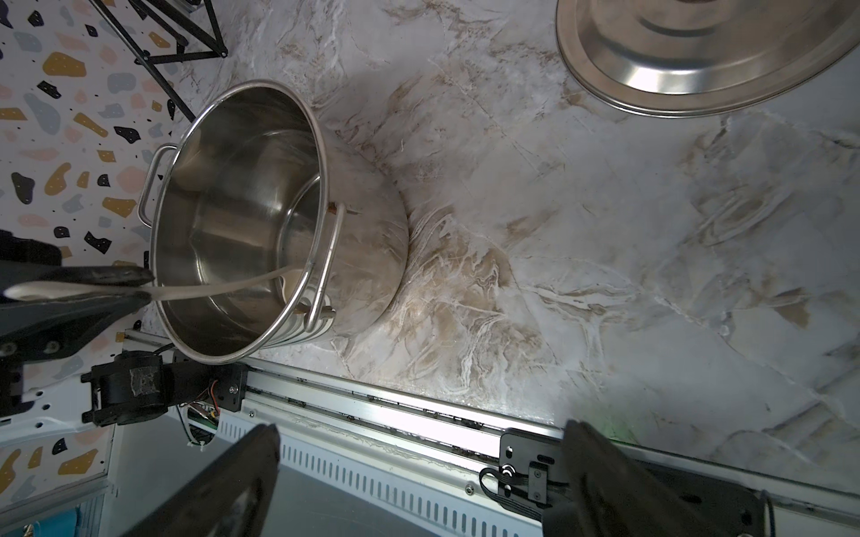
Which way must you shift to be aligned with the steel lid @ x=670, y=58: left or right? right
Would a 60 centimeters advance of the TCP along its approach vector fall short of the steel lid @ x=670, y=58? Yes or no? No.
Check: the large steel pot @ x=273, y=198 lies to the left of the end effector? Yes or no? Yes.
What advance is still needed to bring the fingertips level with the large steel pot @ x=273, y=198? Answer in cm. Digits only. 38.2
Using the camera on my hand, how far up or down is the steel lid @ x=670, y=58 from where I point? Answer in cm. up 12.6
